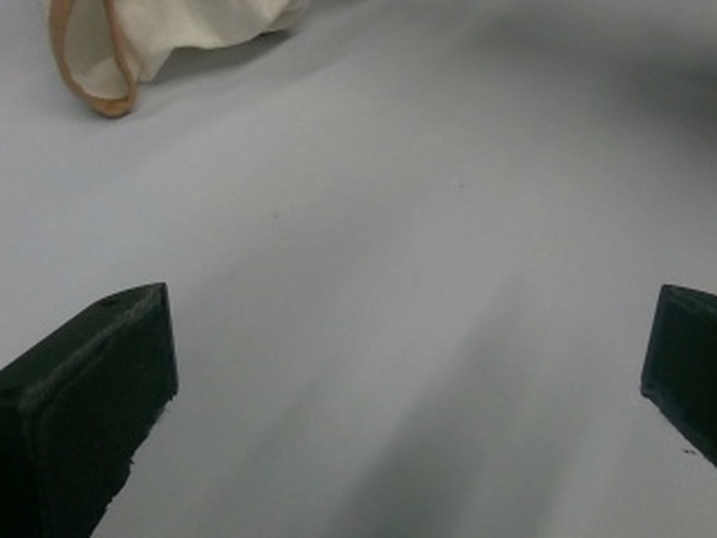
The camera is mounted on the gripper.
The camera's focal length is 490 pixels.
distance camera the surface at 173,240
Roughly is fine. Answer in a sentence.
The scene depth at the surface at 173,240 is 16 centimetres.
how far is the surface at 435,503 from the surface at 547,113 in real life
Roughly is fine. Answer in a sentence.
As the crow flies, the surface at 547,113 to the surface at 435,503 is 18 centimetres.
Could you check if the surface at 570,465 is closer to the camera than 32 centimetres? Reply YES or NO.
YES
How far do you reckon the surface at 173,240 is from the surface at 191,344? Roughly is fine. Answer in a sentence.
Taking depth into account, the surface at 173,240 and the surface at 191,344 are 4 centimetres apart.
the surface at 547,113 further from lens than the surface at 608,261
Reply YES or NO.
YES
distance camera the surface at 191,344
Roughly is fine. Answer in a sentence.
The range from the camera to the surface at 191,344 is 14 centimetres.
